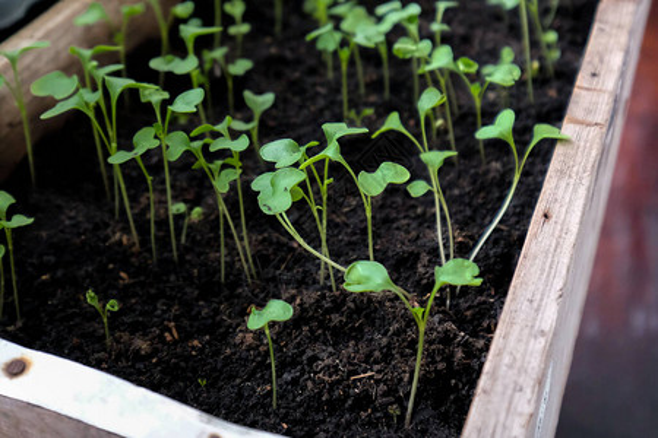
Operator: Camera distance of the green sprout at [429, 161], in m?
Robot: Roughly 0.406 m.
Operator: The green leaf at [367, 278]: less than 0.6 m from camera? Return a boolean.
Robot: true
